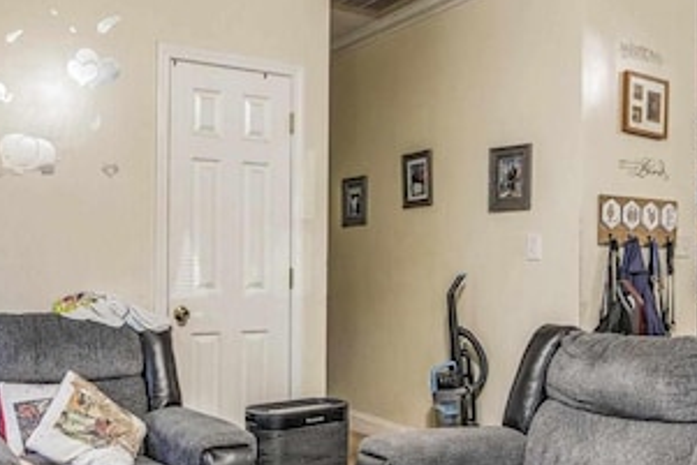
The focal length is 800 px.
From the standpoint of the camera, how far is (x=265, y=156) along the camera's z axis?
12.6 ft

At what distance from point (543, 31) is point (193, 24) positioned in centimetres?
173

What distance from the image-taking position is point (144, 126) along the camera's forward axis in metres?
3.51

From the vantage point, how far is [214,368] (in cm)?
364

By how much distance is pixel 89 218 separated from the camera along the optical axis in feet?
11.0

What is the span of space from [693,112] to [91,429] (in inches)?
137

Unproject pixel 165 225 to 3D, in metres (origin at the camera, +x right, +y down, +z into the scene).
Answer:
(-0.82, -0.03, 3.54)

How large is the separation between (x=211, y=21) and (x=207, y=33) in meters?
0.06

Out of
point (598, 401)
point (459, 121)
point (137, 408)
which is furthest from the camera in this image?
point (459, 121)

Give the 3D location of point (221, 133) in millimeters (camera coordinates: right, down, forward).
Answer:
(-597, -458, 3719)

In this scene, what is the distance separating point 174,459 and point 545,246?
2208mm

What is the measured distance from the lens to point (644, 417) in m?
2.38

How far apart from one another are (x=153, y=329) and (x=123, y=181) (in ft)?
2.30

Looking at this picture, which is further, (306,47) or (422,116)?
(422,116)

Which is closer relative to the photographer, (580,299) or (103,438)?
(103,438)

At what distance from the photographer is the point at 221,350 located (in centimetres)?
367

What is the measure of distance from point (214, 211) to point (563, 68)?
1.82m

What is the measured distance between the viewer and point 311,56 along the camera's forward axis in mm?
4037

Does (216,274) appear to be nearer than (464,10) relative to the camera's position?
Yes

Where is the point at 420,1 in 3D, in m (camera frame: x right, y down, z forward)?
(0.41, -1.36, 4.84)

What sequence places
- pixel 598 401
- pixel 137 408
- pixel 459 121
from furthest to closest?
pixel 459 121
pixel 137 408
pixel 598 401

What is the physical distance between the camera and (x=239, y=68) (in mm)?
3785

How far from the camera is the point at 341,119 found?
5.62 meters
